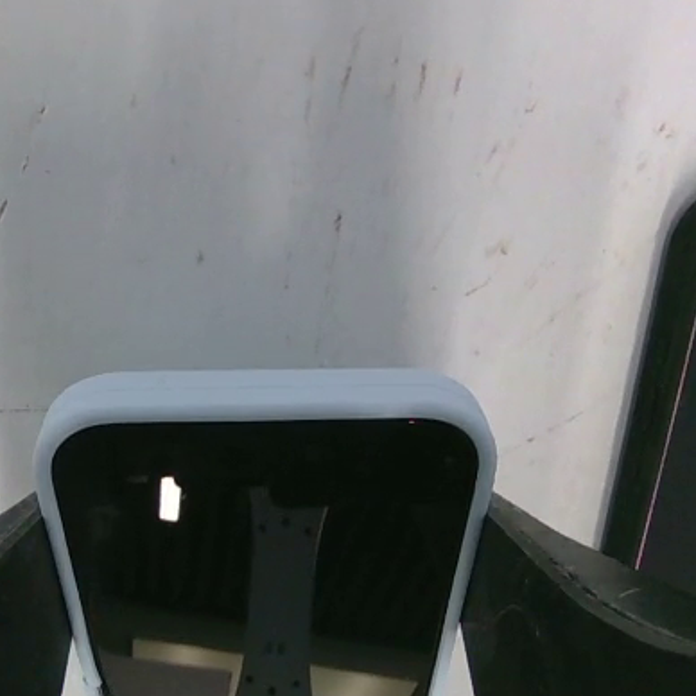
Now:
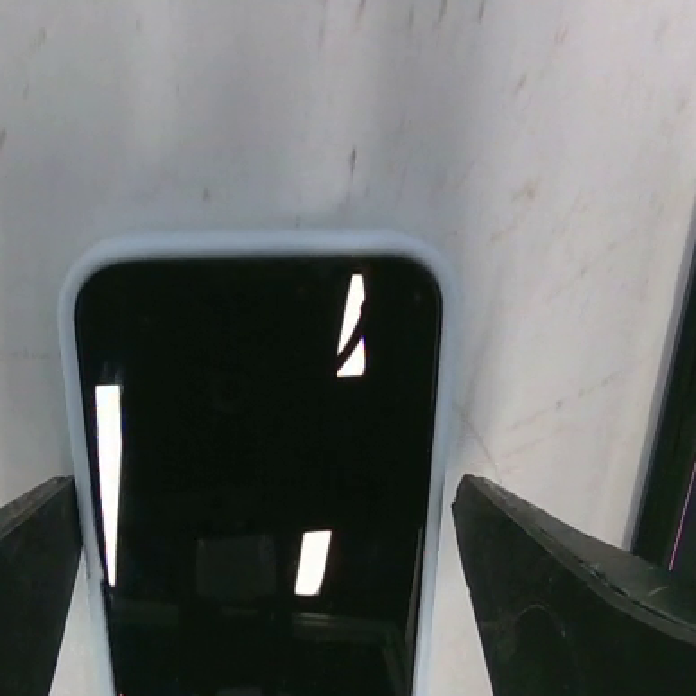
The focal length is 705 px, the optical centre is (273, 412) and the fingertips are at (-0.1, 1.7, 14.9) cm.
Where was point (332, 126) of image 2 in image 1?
[320, 191]
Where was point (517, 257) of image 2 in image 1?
[491, 308]
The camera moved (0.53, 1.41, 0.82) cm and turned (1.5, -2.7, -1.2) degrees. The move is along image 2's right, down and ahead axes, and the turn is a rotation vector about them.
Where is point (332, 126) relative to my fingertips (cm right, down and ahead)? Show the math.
In image 1: (320, 191)
Lens distortion: small
Without the rotation = (320, 191) rotated by (-1.5, 2.7, 1.2) degrees = (357, 212)
Shift in y = 212 − 126 = 86 px
Pixels from centre = 212 − 412 = -200 px
Depth = (focal length × move down − pixels from centre × move ahead) / shift = (705 × 1.41 − (-200) × 0.82) / 86 = (994.05 − (-164)) / 86 = 1158.05 / 86 = 13.5 cm
Right of the camera = (x − centre x) × depth / focal length = (332 − 273) × 13.5 / 705 = 1.1 cm
Down from the camera = (y − centre y) × depth / focal length = (126 − 412) × 13.5 / 705 = -5.5 cm
From the fingertips = (right, down, depth) − fingertips = (1.1, -5.5, 13.5) − (-0.1, 1.7, 14.9) = (1.2, -7.2, -1.4) cm
Between the fingers? no
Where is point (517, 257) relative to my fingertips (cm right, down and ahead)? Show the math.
In image 1: (491, 308)
Lens distortion: small
Without the rotation = (491, 308) rotated by (-1.5, 2.7, 1.2) degrees = (529, 330)
Shift in y = 330 − 257 = 73 px
Pixels from centre = 330 − 412 = -82 px
Depth = (focal length × move down − pixels from centre × move ahead) / shift = (705 × 1.41 − (-82) × 0.82) / 73 = (994.05 − (-67.24)) / 73 = 1061.29 / 73 = 14.5 cm
Right of the camera = (x − centre x) × depth / focal length = (517 − 273) × 14.5 / 705 = 5.0 cm
Down from the camera = (y − centre y) × depth / focal length = (257 − 412) × 14.5 / 705 = -3.2 cm
From the fingertips = (right, down, depth) − fingertips = (5.0, -3.2, 14.5) − (-0.1, 1.7, 14.9) = (5.1, -4.9, -0.4) cm
Between the fingers? no
